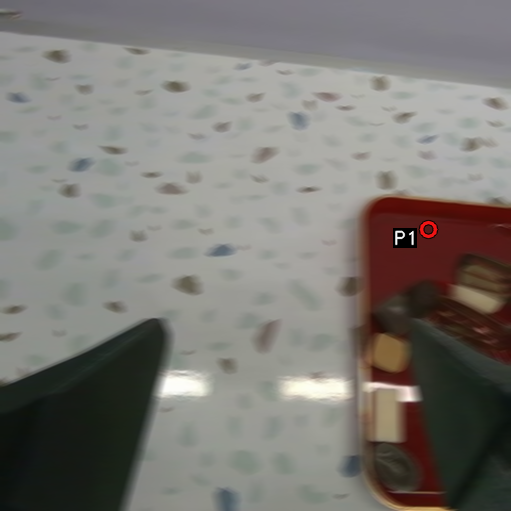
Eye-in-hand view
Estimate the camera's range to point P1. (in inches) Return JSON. {"value_in": 14.8}
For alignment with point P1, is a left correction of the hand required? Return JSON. {"value": false}
